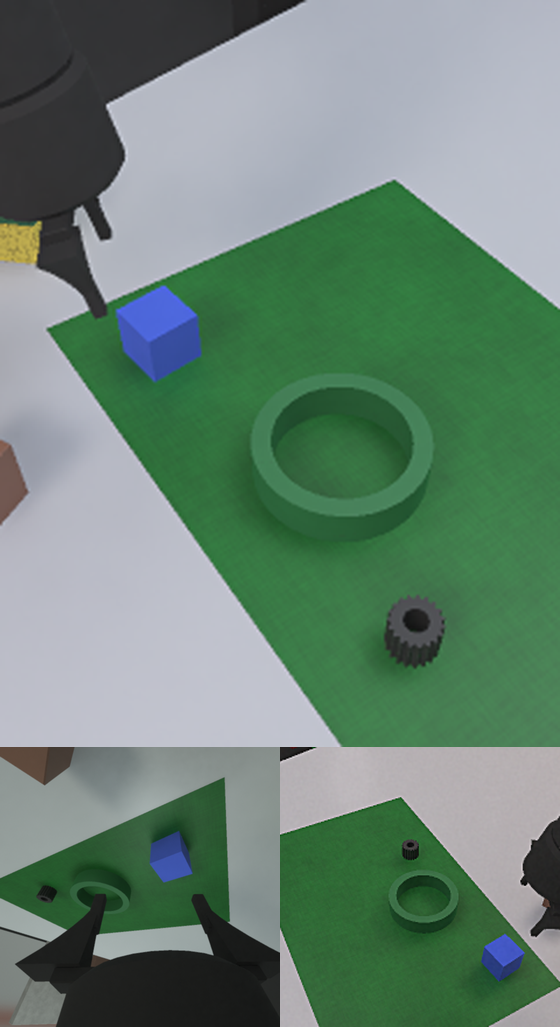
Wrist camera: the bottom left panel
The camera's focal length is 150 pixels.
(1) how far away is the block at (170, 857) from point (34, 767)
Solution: About 0.117m, straight-line.
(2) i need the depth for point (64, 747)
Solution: Roughly 0.095m from the viewpoint.
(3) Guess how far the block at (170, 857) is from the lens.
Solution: I'd estimate 0.143m.
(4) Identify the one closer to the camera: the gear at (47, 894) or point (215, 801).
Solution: That would be point (215, 801).
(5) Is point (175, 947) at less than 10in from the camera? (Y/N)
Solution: N
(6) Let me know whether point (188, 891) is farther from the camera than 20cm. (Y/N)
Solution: Y
